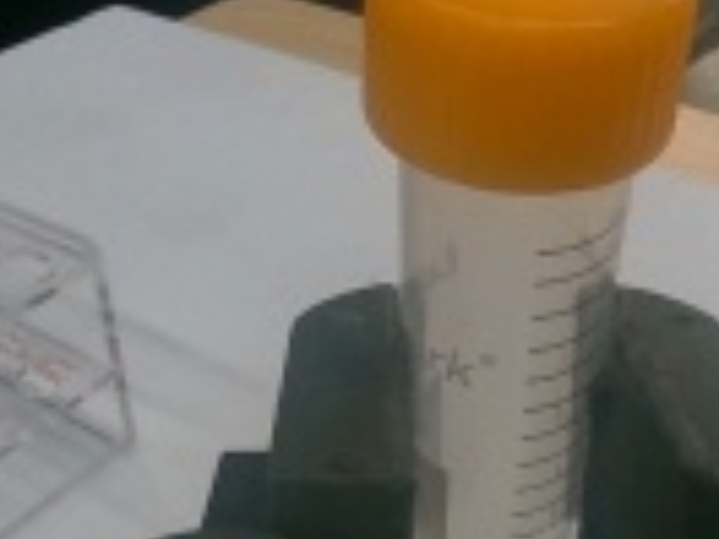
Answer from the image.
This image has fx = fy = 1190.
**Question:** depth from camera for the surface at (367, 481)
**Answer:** around 77 millimetres

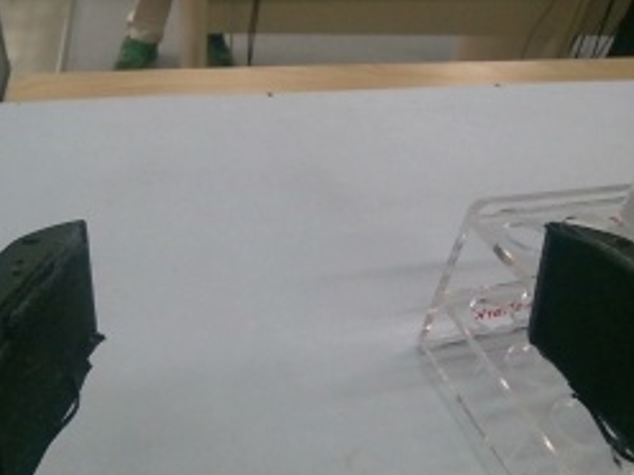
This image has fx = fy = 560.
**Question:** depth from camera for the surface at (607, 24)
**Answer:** around 1798 millimetres

